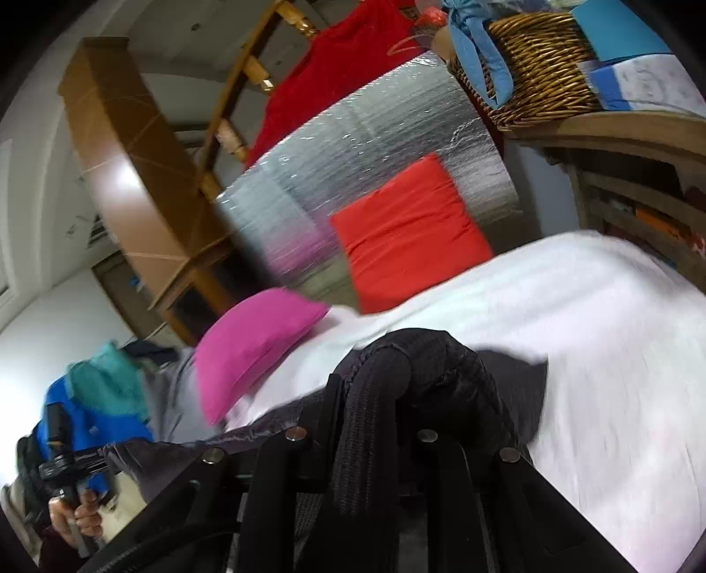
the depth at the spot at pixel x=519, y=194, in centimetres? Looks like 73.1 centimetres.
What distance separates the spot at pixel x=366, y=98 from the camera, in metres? Somewhere near 0.640 metres.
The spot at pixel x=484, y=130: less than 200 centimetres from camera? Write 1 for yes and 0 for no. 1
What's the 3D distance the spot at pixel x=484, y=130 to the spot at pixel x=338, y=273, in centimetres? Roughly 73.0 centimetres.
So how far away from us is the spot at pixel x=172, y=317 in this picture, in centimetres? Somewhere near 102.0 centimetres.
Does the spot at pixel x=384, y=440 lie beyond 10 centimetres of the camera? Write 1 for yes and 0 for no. 0
